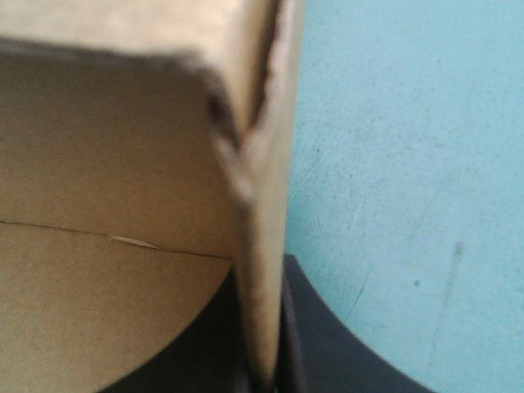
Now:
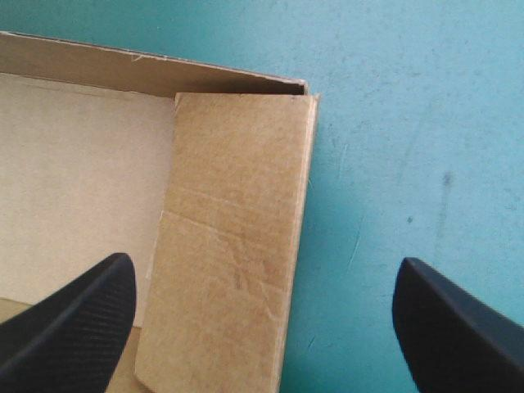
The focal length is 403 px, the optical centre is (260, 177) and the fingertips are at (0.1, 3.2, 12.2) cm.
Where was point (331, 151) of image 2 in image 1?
[347, 200]
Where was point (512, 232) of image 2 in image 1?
[518, 314]
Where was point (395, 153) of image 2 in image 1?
[410, 214]
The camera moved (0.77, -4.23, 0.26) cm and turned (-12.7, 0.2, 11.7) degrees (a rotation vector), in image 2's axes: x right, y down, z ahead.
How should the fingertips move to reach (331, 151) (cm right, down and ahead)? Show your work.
Same point in image 1: (347, 200)
Lens distortion: small
Corrected for the turn = (347, 200) rotated by (12.7, -0.2, -11.7) degrees = (341, 92)
Shift in y = 92 - 151 = -59 px
Pixels from centre = 92 - 177 = -85 px
Depth = (focal length · move down - pixels from centre · move ahead) / shift = (403 · (-4.23) - (-85) · 0.26) / (-59) = (-1704.69 - (-22.1)) / (-59) = -1682.59 / (-59) = 28.5 cm
Right of the camera = (x - centre x) · depth / focal length = (331 - 260) · 28.5 / 403 = 5.0 cm
Down from the camera = (y - centre y) · depth / focal length = (151 - 177) · 28.5 / 403 = -1.8 cm
Offset = (right, down, depth) - fingertips = (5.0, -1.8, 28.5) - (0.1, 3.2, 12.2) = (4.9, -5.0, 16.3) cm
Is that point where the fingertips would close? no
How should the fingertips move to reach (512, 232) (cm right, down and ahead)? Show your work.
Same point in image 1: (518, 314)
Lens distortion: small
Corrected for the turn = (518, 314) rotated by (12.7, -0.2, -11.7) degrees = (520, 168)
Shift in y = 168 - 232 = -64 px
Pixels from centre = 168 - 177 = -9 px
Depth = (focal length · move down - pixels from centre · move ahead) / shift = (403 · (-4.23) - (-9) · 0.26) / (-64) = (-1704.69 - (-2.34)) / (-64) = -1702.35 / (-64) = 26.6 cm
Right of the camera ≈ 16.4 cm
Down from the camera ≈ 3.6 cm
Offset = (right, down, depth) - fingertips = (16.4, 3.6, 26.6) - (0.1, 3.2, 12.2) = (16.3, 0.4, 14.4) cm
Is that point where the fingertips would close? no
